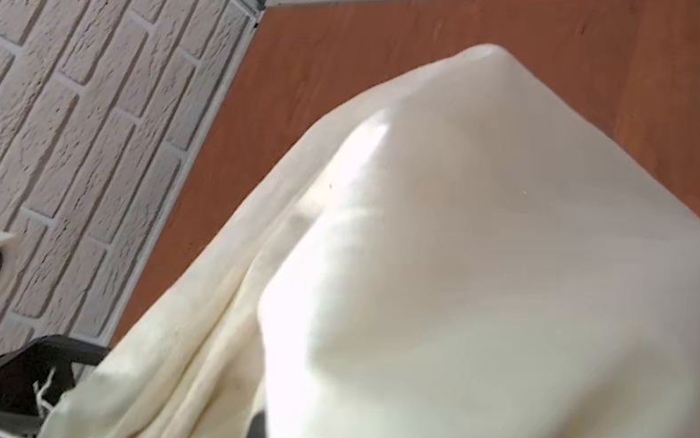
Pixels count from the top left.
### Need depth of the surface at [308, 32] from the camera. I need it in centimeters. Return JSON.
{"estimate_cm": 76.0}

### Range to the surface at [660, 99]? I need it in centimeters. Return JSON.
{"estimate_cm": 47.3}

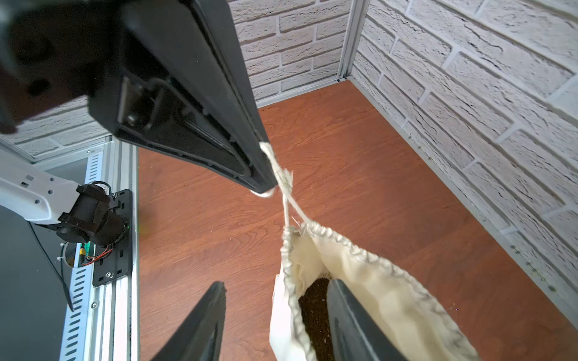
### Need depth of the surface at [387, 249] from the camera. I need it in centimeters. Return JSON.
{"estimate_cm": 41.6}

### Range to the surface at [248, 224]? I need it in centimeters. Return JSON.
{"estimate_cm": 45.4}

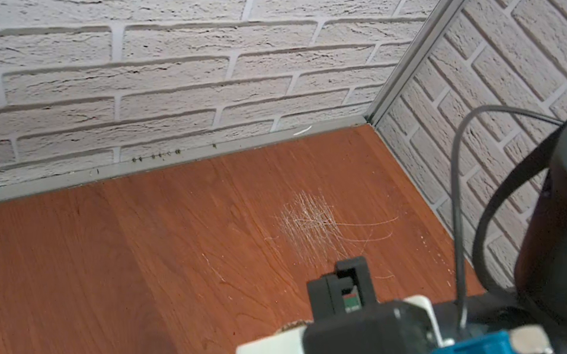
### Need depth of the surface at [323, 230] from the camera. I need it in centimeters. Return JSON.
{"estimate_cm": 69.7}

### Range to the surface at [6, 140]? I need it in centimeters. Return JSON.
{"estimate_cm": 50.3}

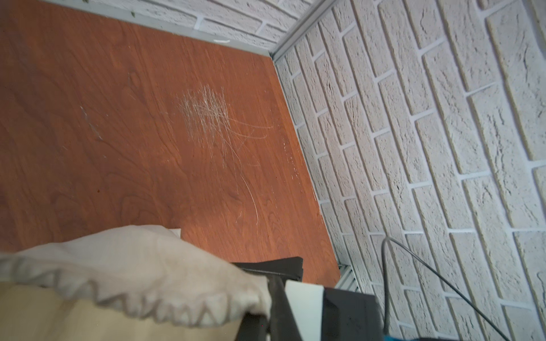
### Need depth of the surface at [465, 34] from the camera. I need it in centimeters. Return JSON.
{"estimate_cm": 36.5}

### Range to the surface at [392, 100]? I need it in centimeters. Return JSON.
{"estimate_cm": 46.9}

